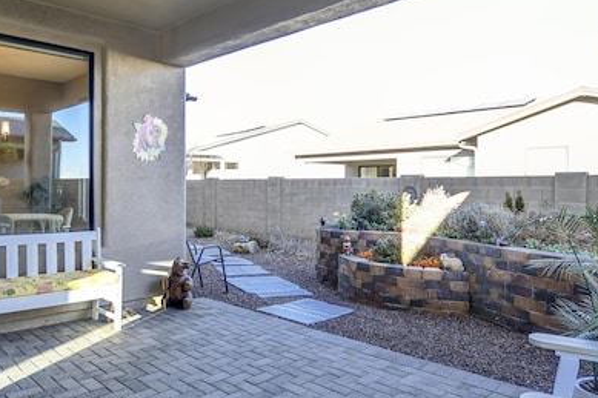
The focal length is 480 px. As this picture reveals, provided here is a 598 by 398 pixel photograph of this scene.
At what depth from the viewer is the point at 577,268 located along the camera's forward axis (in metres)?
2.82

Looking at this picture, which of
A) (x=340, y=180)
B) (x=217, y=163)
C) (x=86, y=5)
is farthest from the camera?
(x=217, y=163)

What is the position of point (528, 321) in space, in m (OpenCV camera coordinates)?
(2.00, 1.07, 4.41)

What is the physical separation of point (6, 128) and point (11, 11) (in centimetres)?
117

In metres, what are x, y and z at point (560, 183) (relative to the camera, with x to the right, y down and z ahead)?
(3.40, -0.21, 6.54)

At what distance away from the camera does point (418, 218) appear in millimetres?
6189

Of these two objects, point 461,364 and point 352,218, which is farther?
point 352,218

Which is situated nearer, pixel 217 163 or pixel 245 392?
pixel 245 392

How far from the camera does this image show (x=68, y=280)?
3888 mm

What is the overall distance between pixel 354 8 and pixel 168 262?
3.25 metres

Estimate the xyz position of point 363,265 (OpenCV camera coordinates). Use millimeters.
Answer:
(719, 746, 5561)

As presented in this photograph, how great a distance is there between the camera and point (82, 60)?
469 centimetres

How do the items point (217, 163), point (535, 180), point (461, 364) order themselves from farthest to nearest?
point (217, 163)
point (535, 180)
point (461, 364)

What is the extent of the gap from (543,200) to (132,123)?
5334mm

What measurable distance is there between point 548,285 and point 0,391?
4262 mm

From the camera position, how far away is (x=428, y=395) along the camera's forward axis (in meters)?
3.08

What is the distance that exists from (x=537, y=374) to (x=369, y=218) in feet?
11.4

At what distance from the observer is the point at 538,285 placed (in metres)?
4.38

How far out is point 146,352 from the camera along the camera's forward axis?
369cm

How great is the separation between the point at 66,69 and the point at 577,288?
5.10 m

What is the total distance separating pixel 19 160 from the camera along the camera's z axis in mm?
4511

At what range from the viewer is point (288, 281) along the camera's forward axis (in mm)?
6582

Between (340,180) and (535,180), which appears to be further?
(340,180)
